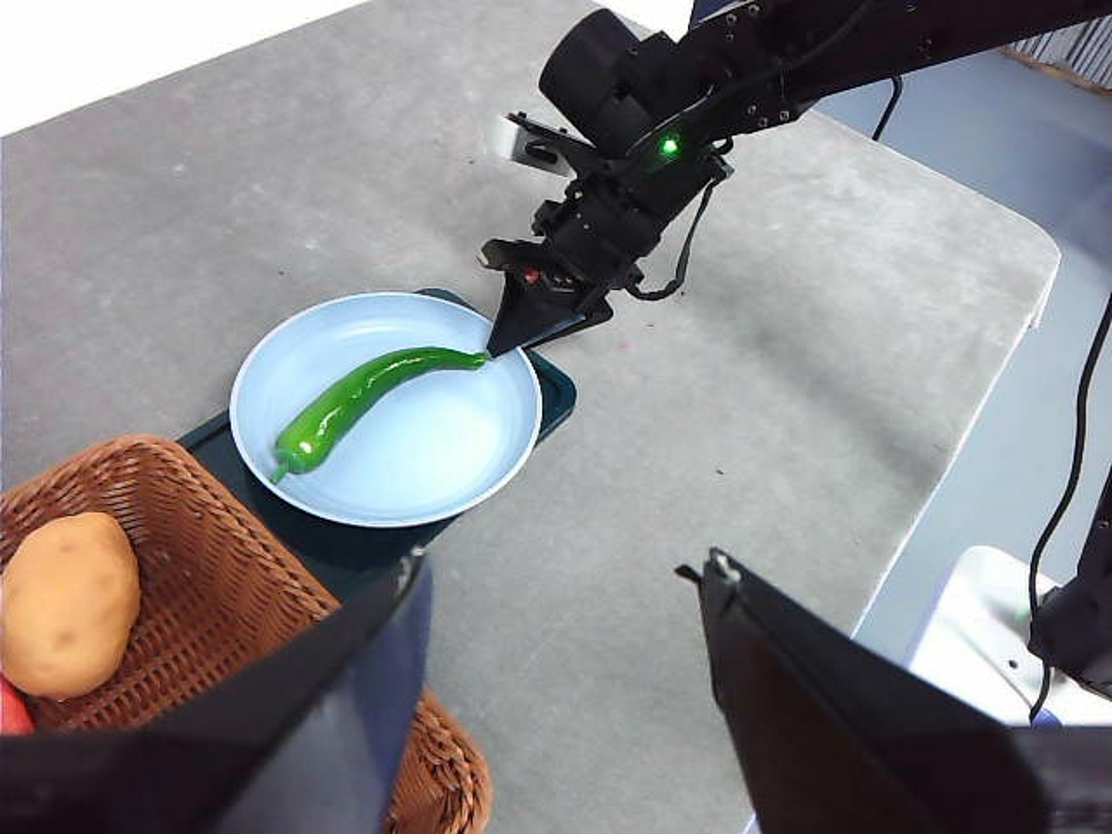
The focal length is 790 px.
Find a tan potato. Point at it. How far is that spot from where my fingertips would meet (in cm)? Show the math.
Where the fingertips would meet: at (568, 577), depth ≈ 13.3 cm
Tan potato: at (72, 577), depth ≈ 37.5 cm
Ahead = object depth - fingertip depth = 37.5 - 13.3 = 24.2 cm
Right of the fingertips ≈ -23.5 cm
Down from the fingertips ≈ 4.9 cm
Straight-line distance = √(ahead² + right² + down²) = √(24.2² + (-23.5)² + 4.9²) = 34.1 cm
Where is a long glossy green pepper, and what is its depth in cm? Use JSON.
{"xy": [306, 442], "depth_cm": 49.7}
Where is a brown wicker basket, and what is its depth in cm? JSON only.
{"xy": [230, 595], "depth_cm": 42.8}
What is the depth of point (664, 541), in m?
0.52
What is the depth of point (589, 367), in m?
0.61
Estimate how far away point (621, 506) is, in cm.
53.4
